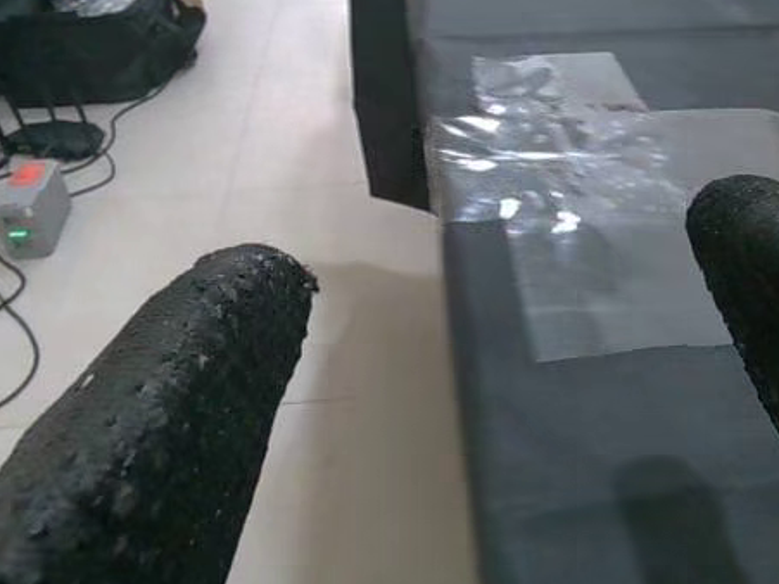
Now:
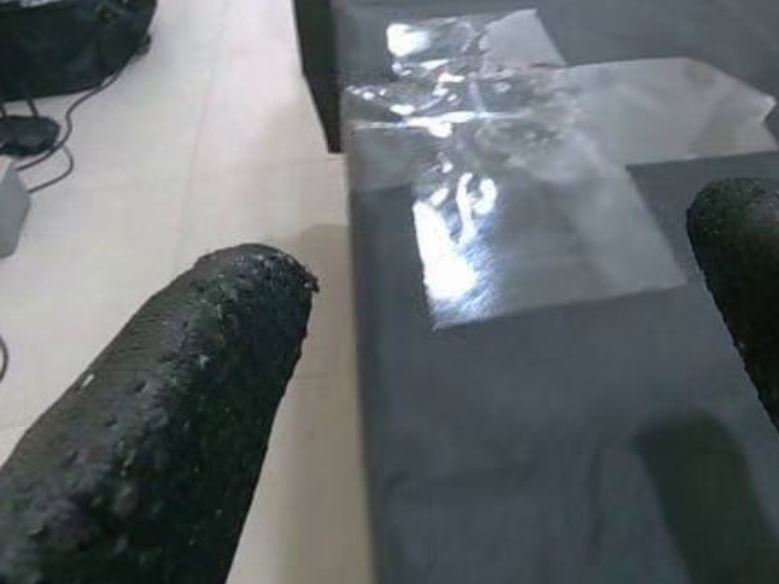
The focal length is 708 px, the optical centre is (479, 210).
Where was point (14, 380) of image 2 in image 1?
[44, 378]
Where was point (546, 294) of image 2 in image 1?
[641, 338]
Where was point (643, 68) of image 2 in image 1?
[724, 117]
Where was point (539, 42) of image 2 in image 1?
[620, 85]
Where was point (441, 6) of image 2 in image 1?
[520, 44]
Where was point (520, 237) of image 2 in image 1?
[609, 278]
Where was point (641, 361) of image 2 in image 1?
[741, 413]
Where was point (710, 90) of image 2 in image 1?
out of view
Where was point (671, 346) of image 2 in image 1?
hidden
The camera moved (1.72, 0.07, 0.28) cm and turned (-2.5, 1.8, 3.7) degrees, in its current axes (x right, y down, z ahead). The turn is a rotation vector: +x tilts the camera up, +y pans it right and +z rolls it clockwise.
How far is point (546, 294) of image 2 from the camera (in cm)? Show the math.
Match in image 1: (641, 338)
Lens distortion: small
With the camera's turn undone = (641, 338) rotated by (2.5, -1.8, -3.7) degrees = (624, 296)
Disparity in x = 624 − 546 = 78 px
Pixels from centre = 624 − 479 = 145 px
Depth = (focal length × move right − pixels from centre × move ahead) ÷ disparity = (708 × 1.72 − 145 × 0.28) ÷ 78 = (1217.76 − 40.6) ÷ 78 = 1177.16 ÷ 78 = 15.1 cm
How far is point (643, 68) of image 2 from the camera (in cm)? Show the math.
Match in image 1: (724, 117)
Lens distortion: small
With the camera's turn undone = (724, 117) rotated by (2.5, -1.8, -3.7) degrees = (694, 72)
Disparity in x = 694 − 643 = 51 px
Pixels from centre = 694 − 479 = 215 px
Depth = (focal length × move right − pixels from centre × move ahead) ÷ disparity = (708 × 1.72 − 215 × 0.28) ÷ 51 = (1217.76 − 60.2) ÷ 51 = 1157.56 ÷ 51 = 22.7 cm
